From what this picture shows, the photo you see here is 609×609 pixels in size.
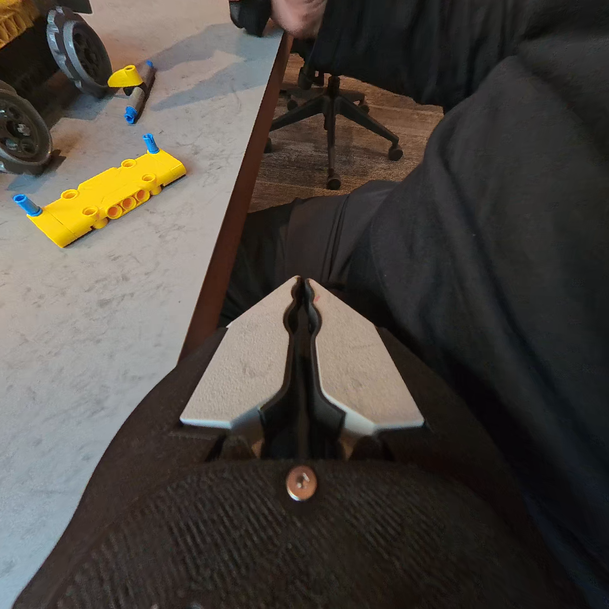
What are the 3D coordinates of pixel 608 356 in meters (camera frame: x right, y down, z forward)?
(0.082, 0.014, 0.069)

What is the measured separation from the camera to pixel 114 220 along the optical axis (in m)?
0.130

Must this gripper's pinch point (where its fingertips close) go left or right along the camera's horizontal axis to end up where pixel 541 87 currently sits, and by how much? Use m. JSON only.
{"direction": "right", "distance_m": 0.102}

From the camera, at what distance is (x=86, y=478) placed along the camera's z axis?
3.20 inches

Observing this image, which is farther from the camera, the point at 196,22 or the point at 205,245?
the point at 196,22

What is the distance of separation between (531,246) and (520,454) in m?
0.069

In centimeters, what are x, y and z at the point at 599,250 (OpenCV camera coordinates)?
(8.9, -1.6, 7.7)

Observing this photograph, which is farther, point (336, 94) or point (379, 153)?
point (379, 153)

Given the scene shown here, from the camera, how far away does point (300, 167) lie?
1.189 meters

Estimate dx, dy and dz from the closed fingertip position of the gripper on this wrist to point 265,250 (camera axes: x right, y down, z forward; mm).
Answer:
(-40, -42, 115)

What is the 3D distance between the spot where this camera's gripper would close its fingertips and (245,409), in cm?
9.6

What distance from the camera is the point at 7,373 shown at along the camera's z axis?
0.094 meters

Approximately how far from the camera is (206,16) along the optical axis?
0.822 ft

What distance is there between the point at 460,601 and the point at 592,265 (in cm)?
9.2

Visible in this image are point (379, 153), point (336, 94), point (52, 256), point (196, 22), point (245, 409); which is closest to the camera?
point (245, 409)

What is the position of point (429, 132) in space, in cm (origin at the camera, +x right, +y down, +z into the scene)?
(67.5, -92.7, 137.4)

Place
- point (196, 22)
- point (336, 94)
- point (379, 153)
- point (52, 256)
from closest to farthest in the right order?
point (52, 256) < point (196, 22) < point (336, 94) < point (379, 153)

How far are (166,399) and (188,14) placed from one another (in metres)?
0.366

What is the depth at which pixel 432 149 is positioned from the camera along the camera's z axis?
14.7cm

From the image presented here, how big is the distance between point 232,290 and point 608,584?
0.267 meters

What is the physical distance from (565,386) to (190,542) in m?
0.101

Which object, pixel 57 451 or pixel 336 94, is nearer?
pixel 57 451

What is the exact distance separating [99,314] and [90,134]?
0.429ft

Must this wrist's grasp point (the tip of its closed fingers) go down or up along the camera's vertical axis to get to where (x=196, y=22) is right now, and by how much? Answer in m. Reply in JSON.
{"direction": "up", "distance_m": 0.253}

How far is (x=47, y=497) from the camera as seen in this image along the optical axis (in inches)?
3.09

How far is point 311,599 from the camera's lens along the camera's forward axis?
0.037 metres

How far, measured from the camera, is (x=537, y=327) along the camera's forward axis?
0.266 feet
